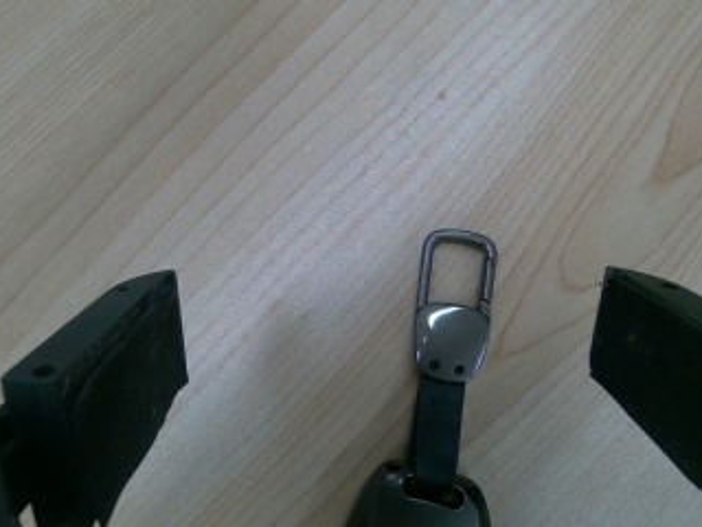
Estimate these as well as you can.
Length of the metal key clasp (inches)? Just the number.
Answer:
1.7
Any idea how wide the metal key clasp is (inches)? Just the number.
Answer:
0.8
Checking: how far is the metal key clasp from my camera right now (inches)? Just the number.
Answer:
5.3
